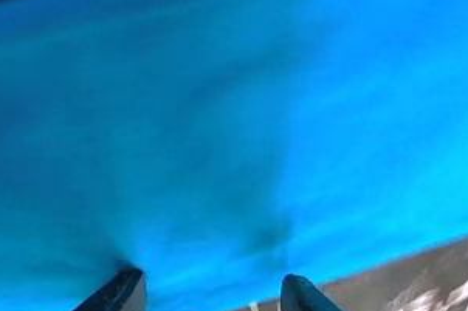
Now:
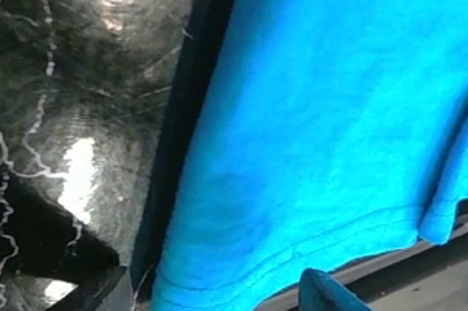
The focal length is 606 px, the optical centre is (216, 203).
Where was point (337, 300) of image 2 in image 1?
on the gripper
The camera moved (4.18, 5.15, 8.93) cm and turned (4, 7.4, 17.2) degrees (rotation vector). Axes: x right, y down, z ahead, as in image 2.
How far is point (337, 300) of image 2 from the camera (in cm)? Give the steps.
In image 1: it moves with the camera, so can't triangulate
Estimated depth ~ 11.6 cm
